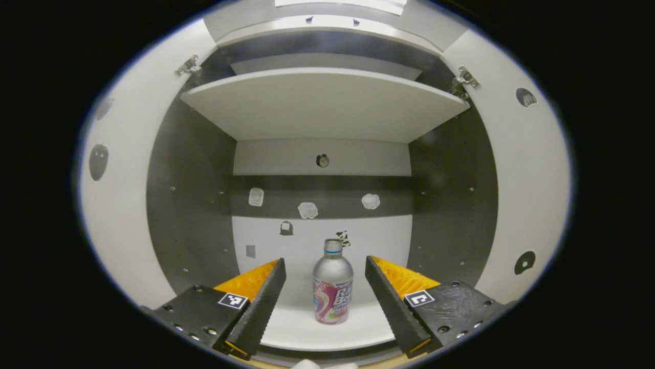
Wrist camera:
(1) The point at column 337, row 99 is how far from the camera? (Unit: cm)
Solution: 22.4 cm.
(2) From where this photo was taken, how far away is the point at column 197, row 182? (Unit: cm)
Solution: That's 22.3 cm.
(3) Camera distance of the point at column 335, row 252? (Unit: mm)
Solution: Close to 207 mm.
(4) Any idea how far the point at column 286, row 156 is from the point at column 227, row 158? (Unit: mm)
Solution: That's roughly 149 mm.
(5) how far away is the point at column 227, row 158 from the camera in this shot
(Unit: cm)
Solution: Depth: 33.7 cm.
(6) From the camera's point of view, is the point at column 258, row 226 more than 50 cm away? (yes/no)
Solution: No.
